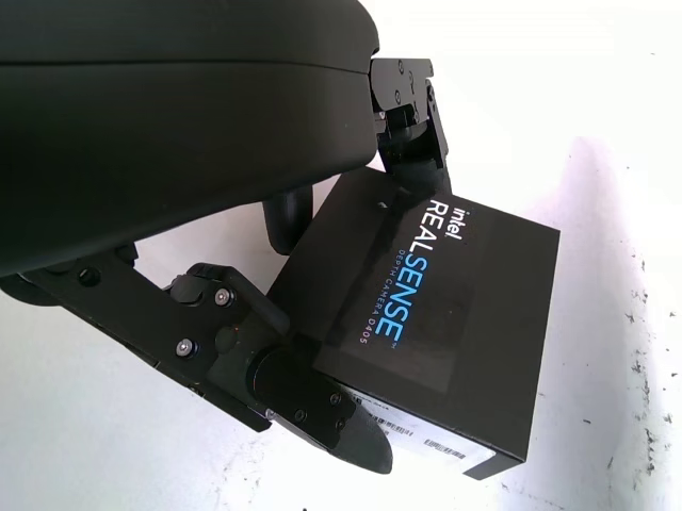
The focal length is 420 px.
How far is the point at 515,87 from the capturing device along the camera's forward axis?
260 mm

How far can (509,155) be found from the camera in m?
0.245

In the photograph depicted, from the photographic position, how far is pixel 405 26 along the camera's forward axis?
0.916 feet

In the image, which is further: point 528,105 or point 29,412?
point 528,105

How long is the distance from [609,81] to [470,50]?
92mm

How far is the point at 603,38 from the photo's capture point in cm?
27.8

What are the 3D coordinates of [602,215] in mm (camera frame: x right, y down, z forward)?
(147, -20, 232)

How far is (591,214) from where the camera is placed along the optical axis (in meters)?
0.233

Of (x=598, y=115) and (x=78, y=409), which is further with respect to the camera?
(x=598, y=115)

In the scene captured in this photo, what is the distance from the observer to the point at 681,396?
0.188 metres

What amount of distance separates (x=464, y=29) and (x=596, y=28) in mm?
90

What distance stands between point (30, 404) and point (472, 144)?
0.257 meters

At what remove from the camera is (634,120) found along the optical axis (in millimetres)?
260

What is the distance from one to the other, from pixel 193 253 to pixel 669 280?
24.5cm

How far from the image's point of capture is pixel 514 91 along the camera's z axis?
25.9 cm

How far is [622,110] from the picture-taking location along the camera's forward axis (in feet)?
0.861

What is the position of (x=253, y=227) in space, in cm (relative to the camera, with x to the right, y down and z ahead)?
(-4.6, -1.3, 22.1)

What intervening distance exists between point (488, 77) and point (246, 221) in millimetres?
176

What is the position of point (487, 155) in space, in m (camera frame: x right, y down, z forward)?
(0.086, -0.056, 0.244)

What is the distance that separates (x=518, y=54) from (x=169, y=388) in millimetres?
282
